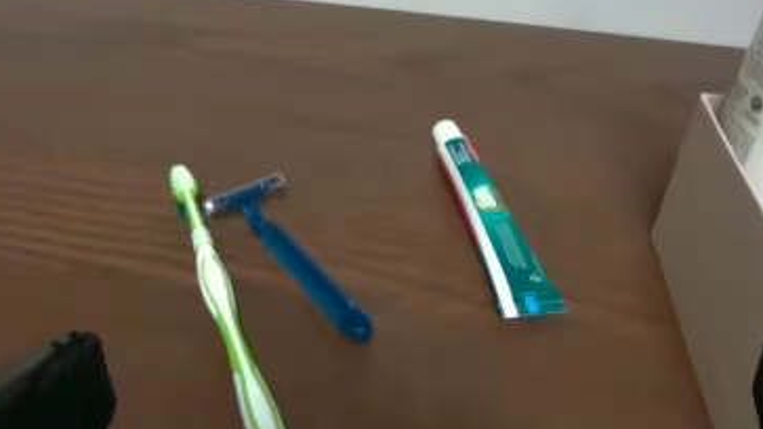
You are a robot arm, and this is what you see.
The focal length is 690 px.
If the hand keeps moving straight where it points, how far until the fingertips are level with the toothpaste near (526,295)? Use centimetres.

approximately 18.2 centimetres

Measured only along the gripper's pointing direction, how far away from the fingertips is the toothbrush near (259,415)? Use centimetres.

approximately 10.9 centimetres

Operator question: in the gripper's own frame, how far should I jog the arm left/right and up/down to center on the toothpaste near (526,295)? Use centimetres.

5.2 centimetres right and 14.3 centimetres down

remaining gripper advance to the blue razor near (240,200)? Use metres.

approximately 0.241 metres

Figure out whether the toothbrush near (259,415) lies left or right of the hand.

left

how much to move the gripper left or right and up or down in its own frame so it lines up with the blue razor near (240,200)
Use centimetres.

9.5 centimetres left and 12.9 centimetres down

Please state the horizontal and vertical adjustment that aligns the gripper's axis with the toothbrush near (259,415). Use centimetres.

5.8 centimetres left and 13.8 centimetres down

